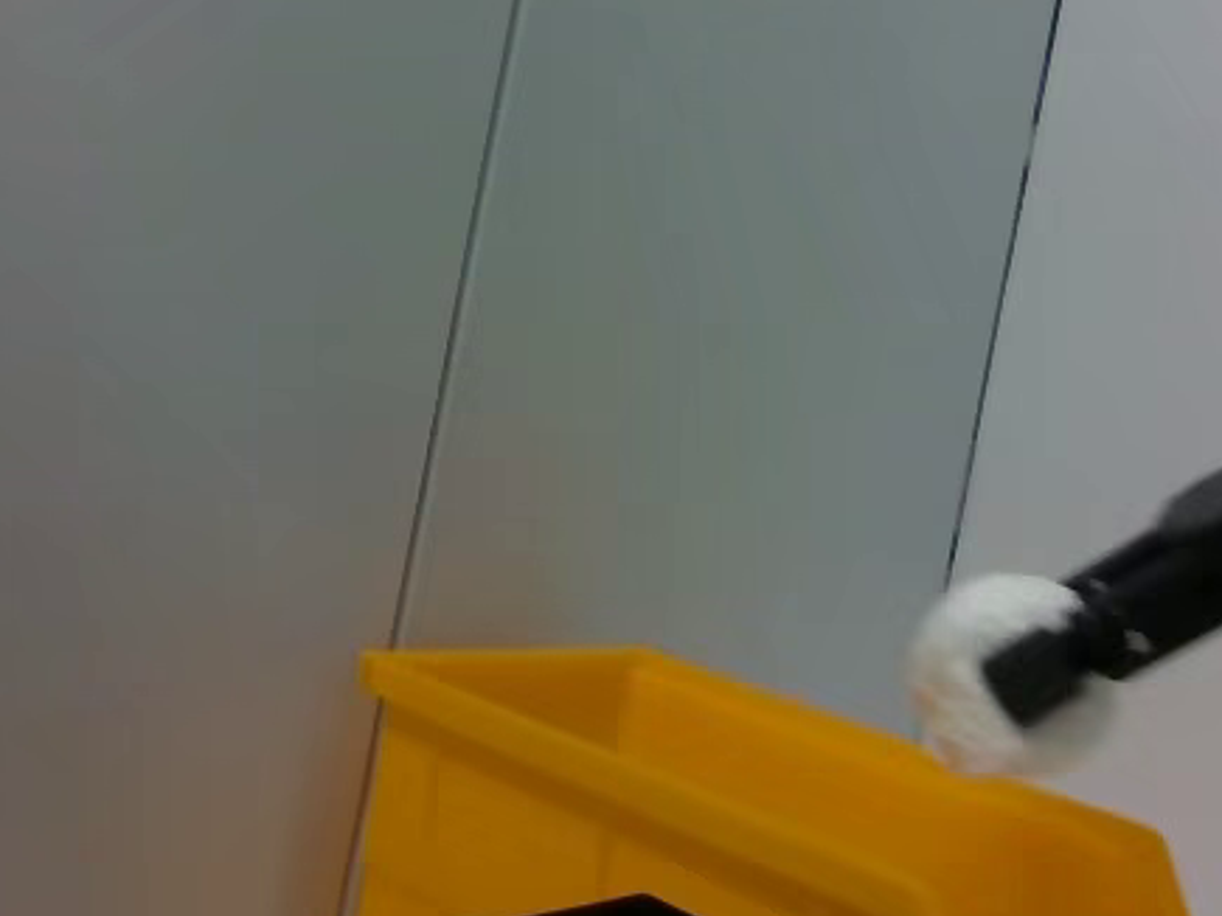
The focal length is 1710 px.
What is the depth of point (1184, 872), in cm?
75.8
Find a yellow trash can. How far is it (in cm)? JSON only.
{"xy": [546, 782], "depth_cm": 46.0}
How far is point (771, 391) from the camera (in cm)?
69.1
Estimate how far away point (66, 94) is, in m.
0.424
